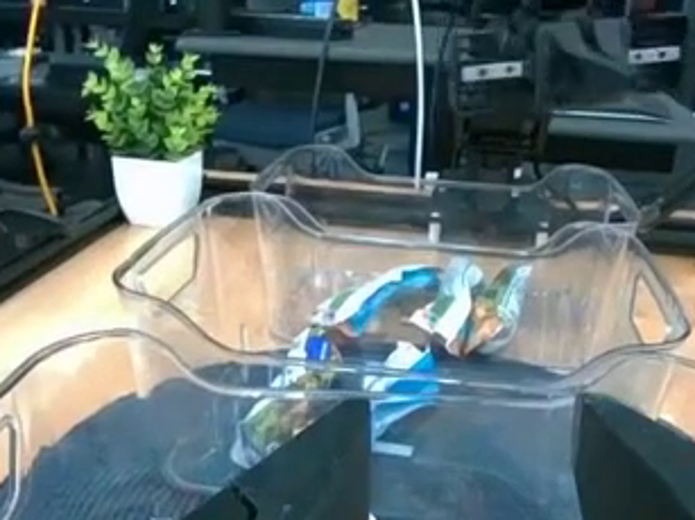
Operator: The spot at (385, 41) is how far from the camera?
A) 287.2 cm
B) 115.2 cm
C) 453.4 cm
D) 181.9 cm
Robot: B)
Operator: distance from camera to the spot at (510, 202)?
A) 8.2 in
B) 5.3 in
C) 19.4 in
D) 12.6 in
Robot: C)
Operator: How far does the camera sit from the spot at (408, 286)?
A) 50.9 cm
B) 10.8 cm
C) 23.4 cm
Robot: A)
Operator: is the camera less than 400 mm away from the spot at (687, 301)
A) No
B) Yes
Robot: A)
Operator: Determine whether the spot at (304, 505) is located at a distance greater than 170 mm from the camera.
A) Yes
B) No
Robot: B)
